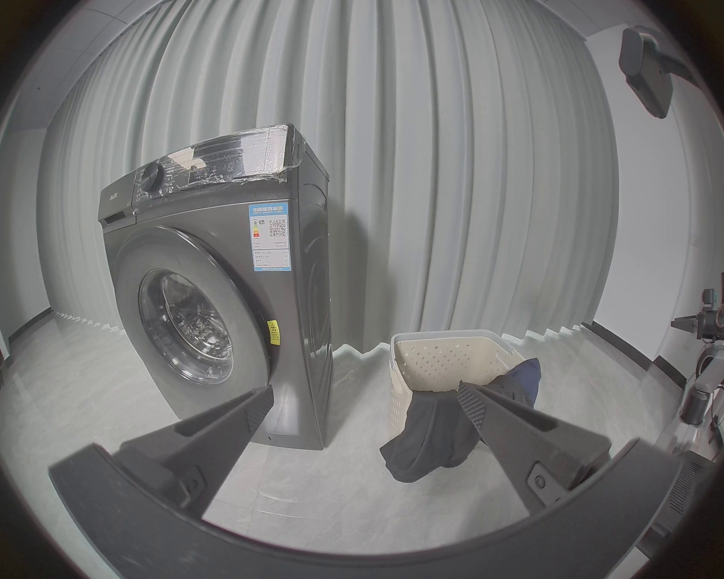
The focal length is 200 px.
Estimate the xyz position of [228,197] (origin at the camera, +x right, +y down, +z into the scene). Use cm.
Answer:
(-21.4, -14.8, 26.2)

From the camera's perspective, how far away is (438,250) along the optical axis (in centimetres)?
89.7

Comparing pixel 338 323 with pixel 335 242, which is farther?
pixel 338 323

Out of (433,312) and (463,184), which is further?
(433,312)

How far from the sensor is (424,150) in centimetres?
69.7

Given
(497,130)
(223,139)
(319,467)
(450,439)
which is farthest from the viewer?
(497,130)

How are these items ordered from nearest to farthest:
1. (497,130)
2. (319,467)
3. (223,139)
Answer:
(223,139) < (319,467) < (497,130)

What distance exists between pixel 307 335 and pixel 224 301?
168 mm

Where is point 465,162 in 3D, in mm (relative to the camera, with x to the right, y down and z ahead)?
(448, -545, 702)

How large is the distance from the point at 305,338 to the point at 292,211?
0.235 m

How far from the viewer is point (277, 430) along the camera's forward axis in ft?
1.544

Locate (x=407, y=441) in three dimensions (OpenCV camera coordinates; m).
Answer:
(0.101, 0.342, 0.371)

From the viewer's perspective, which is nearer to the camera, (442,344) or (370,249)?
(442,344)

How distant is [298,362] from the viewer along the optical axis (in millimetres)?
379

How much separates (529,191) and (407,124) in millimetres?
692

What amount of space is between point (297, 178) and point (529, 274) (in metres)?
1.294

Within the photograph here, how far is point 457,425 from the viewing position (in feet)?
1.188

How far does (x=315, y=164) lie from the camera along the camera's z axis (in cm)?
40.0

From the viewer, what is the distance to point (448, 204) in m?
0.807

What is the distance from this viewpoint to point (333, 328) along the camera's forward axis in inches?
37.60

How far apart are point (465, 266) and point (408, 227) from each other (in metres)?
0.375

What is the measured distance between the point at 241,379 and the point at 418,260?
0.782 metres

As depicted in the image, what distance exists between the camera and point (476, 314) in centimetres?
96.9
